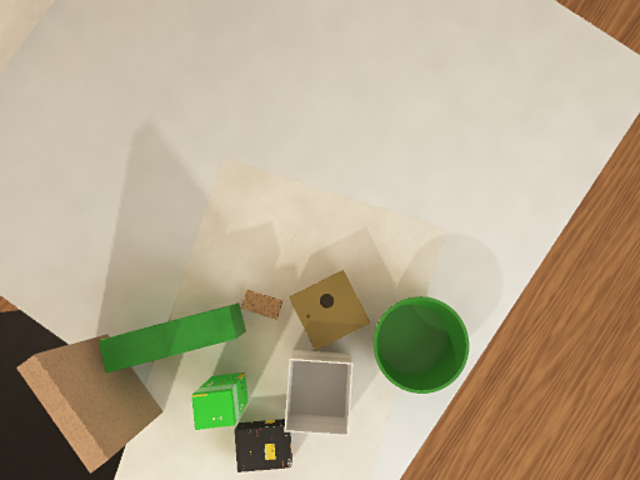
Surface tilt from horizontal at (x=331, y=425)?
90°
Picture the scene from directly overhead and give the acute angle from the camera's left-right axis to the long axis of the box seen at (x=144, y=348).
15°
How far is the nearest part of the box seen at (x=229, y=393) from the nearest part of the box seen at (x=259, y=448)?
2.9 centimeters
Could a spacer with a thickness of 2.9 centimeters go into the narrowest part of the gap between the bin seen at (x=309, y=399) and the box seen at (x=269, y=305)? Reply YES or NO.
YES
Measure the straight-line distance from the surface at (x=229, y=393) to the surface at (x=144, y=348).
13.7 centimeters
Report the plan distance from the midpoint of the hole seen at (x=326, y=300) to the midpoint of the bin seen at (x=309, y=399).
12.8 centimeters
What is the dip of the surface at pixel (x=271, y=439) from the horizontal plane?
0°
